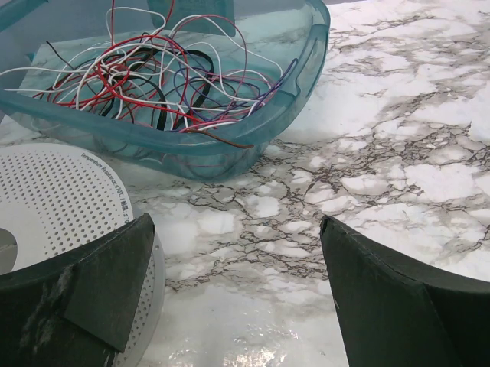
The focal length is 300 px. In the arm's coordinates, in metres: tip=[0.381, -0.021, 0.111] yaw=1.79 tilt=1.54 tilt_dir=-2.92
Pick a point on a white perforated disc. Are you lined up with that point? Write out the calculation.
White perforated disc: pixel (63, 199)
Spot straight below the gripper: (247, 289)
Error right in the picture ≈ -0.118 m
Error up in the picture ≈ 0.040 m
Picture right, in the arm's axes = (cos(yaw), sin(yaw)) = (cos(1.79), sin(1.79)) = (-0.217, 0.976)
Picture up, in the arm's axes = (-sin(yaw), cos(yaw)) = (-0.976, -0.217)
Move = error right × picture right + error up × picture up = -0.118 × (-0.217, 0.976) + 0.040 × (-0.976, -0.217) = (-0.013, -0.124) m
Target = tip + move = (0.381, -0.021) + (-0.013, -0.124) = (0.368, -0.145) m
Length of the move = √((-0.013)² + (-0.124)²) = 0.125 m
Lined up (within 0.02 m)? 0.125 ≥ 0.02, so no
